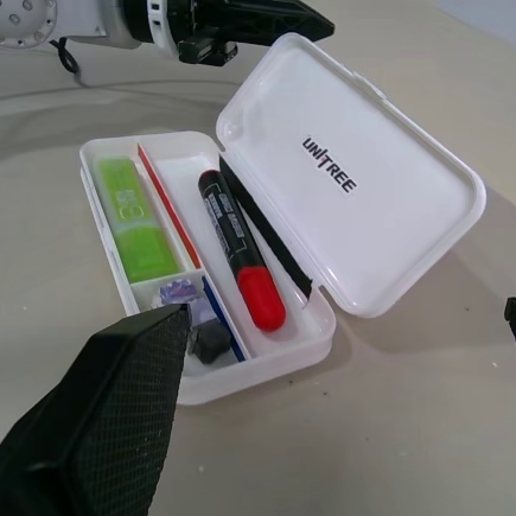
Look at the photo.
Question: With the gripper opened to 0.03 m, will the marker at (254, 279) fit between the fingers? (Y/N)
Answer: Y

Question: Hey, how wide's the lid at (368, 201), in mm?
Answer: 95 mm

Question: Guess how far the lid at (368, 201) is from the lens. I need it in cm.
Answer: 24.6 cm

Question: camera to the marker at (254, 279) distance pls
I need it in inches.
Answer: 9.7 in

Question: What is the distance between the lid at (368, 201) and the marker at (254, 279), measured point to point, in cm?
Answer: 7.3 cm

